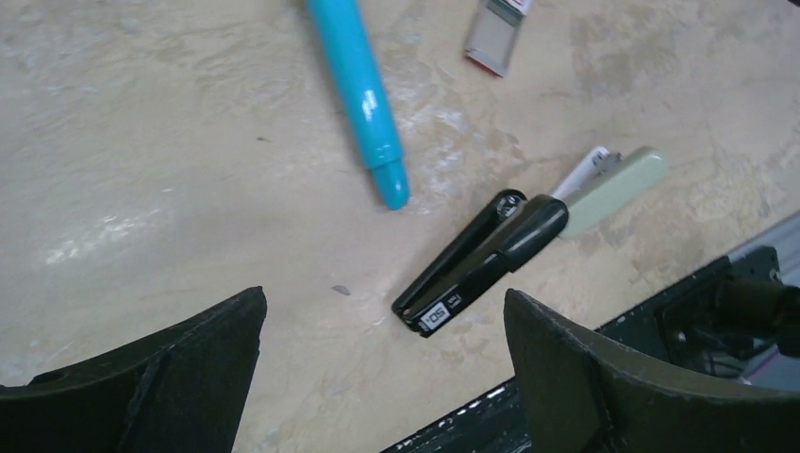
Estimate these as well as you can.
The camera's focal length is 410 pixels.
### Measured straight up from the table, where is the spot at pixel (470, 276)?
~0.05 meters

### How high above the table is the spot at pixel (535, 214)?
~0.06 meters

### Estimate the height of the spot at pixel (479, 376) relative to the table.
~0.00 meters

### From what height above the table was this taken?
~0.31 meters

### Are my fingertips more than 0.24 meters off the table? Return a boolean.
false

